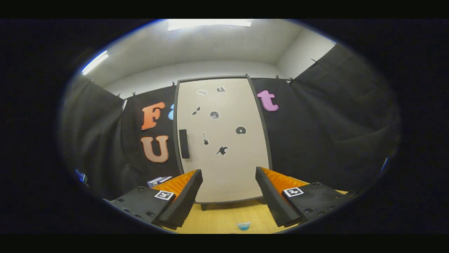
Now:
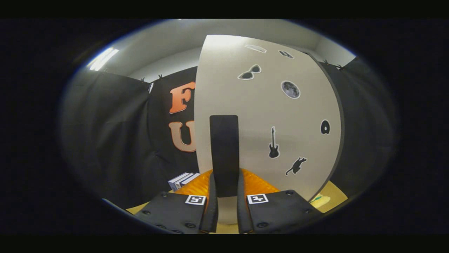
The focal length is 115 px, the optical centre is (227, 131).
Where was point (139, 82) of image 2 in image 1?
[115, 97]
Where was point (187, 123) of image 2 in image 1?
[157, 138]
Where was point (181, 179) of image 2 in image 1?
[157, 180]
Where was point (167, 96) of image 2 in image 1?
[139, 114]
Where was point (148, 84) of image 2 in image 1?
[122, 100]
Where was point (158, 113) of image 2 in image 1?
[131, 129]
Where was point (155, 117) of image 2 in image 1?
[129, 132]
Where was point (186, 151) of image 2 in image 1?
[158, 162]
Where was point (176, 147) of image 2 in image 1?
[148, 159]
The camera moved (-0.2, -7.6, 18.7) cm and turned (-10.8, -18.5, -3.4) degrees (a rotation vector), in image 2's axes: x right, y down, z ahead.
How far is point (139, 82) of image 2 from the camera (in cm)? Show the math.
Match in image 1: (115, 97)
Lens distortion: too large to triangulate
Estimated depth ≈ 88.8 cm
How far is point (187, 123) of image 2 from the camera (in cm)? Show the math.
Match in image 1: (157, 138)
Lens distortion: too large to triangulate
Estimated depth ≈ 84.8 cm
